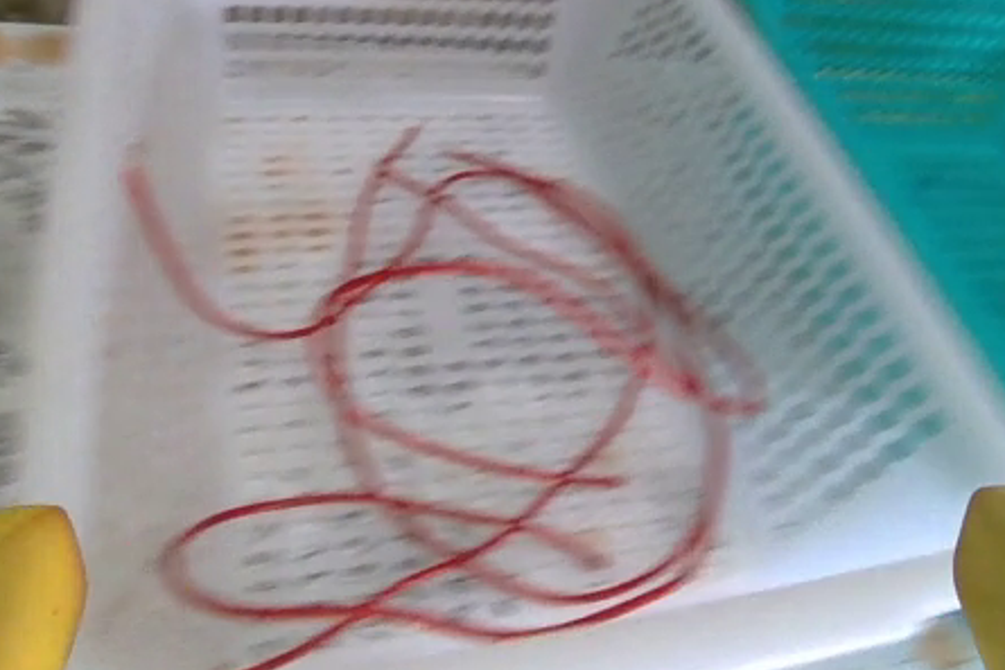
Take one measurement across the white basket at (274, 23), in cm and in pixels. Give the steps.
True size ~ 26.7 cm
Opposite edges: (39, 318), (947, 318)
Size in the image = 947 - 39 = 908 px
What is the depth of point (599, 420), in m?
0.347
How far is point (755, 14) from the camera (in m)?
0.397
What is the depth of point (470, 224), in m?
0.406
